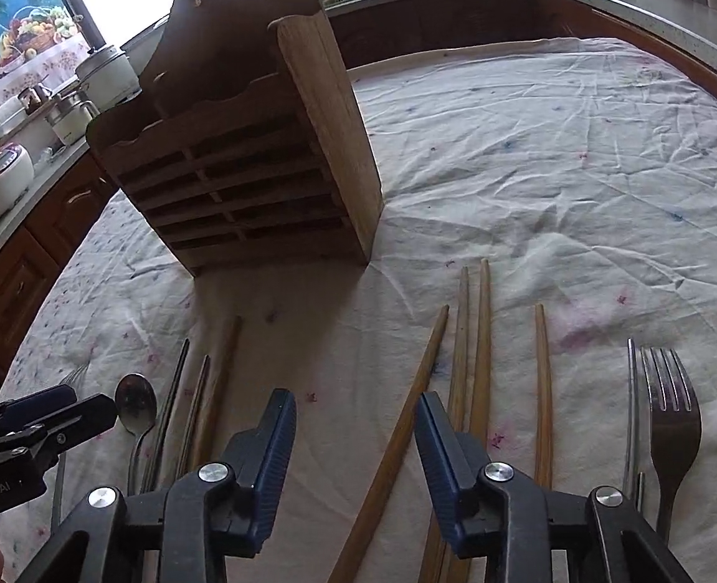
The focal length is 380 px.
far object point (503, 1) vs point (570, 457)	Point (503, 1)
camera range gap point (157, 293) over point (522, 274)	0.086 meters
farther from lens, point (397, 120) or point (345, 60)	Point (345, 60)
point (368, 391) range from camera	0.165 meters
